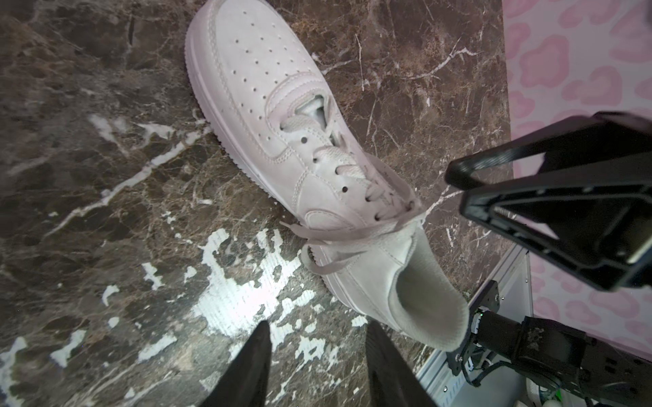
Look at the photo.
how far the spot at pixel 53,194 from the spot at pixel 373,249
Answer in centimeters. ~19.6 centimeters
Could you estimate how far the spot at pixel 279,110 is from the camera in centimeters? ~14.1 centimeters
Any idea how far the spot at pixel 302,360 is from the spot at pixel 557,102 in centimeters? ~66.9 centimeters
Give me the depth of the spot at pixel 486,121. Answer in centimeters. ~43.3 centimeters
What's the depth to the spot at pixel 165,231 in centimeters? ~16.7 centimeters
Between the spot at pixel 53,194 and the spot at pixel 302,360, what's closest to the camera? the spot at pixel 53,194
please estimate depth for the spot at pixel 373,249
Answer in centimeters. ~14.8 centimeters
